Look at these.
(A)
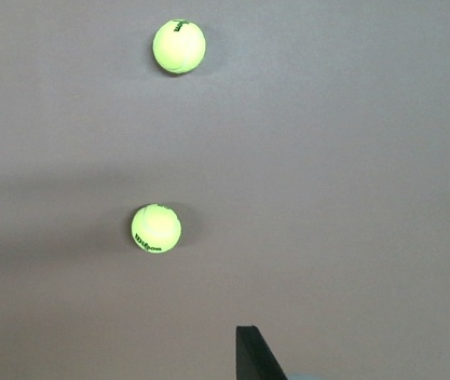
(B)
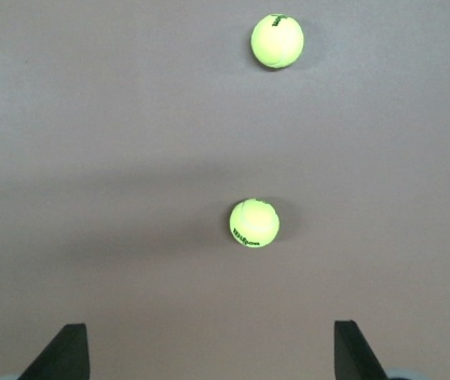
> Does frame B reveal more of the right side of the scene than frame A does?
no
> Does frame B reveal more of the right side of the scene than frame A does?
no
